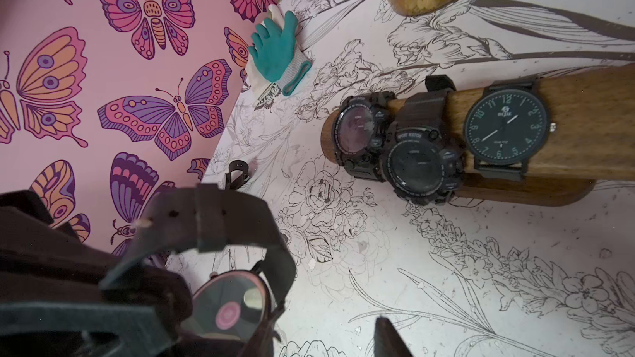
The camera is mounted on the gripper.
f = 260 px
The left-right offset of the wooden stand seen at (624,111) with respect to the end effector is 137 millimeters right.
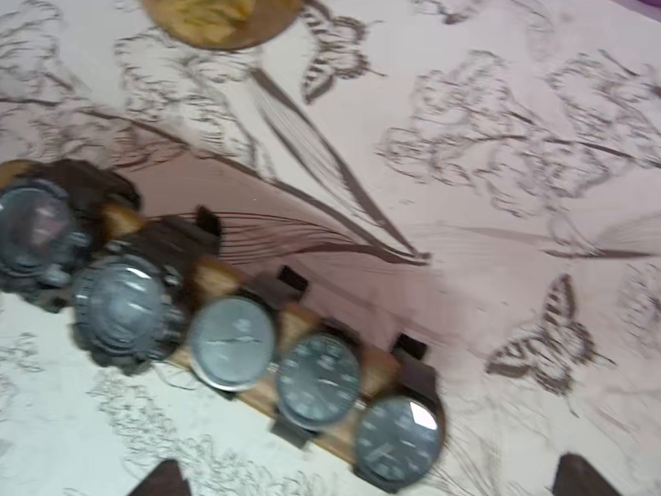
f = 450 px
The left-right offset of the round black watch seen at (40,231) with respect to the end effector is 149 millimeters left.
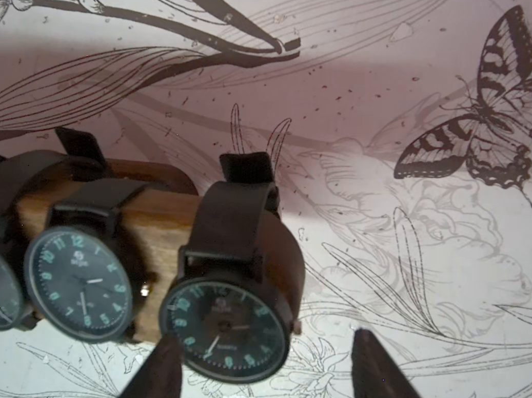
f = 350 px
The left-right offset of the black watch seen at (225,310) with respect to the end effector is 13 millimeters left.
